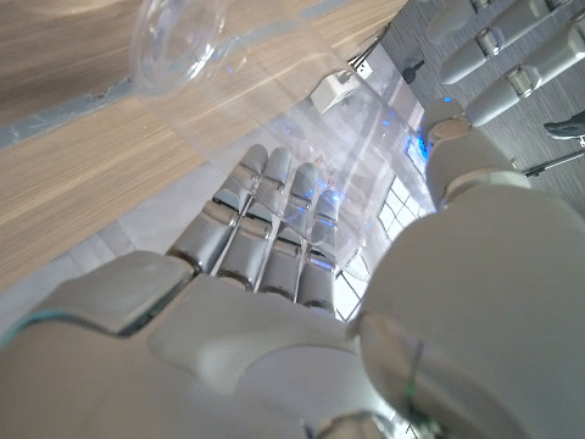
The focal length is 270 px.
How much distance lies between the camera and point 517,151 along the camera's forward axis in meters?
1.63

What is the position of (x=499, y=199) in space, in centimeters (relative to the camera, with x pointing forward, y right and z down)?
(6.0, 4.6, -0.4)

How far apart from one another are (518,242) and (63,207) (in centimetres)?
33.9

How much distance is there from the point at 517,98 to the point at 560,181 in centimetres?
203.1

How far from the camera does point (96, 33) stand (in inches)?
5.62

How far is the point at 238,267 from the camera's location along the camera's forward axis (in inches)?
4.31

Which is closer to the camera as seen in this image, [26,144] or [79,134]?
[26,144]

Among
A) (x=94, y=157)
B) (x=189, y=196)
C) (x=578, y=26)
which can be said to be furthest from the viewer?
(x=189, y=196)

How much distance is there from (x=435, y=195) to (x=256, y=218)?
7.5 cm

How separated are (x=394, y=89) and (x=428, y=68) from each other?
113.8 centimetres

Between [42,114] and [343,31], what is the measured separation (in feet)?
1.29

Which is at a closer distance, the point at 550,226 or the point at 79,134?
the point at 550,226

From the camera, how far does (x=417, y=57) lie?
166.6 centimetres

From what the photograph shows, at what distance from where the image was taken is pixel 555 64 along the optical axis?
133 millimetres

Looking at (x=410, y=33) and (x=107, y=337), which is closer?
(x=107, y=337)

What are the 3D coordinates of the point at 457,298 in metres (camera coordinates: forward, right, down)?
(0.048, 0.030, 0.013)

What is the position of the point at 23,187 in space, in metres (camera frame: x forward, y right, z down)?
(0.199, -0.196, -0.021)

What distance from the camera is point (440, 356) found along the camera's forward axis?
44mm

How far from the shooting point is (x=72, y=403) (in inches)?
1.73

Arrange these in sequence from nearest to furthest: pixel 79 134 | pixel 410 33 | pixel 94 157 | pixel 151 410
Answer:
pixel 151 410
pixel 79 134
pixel 94 157
pixel 410 33

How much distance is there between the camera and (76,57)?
0.14m

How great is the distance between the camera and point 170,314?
0.07m

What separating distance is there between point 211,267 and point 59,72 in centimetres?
13.3
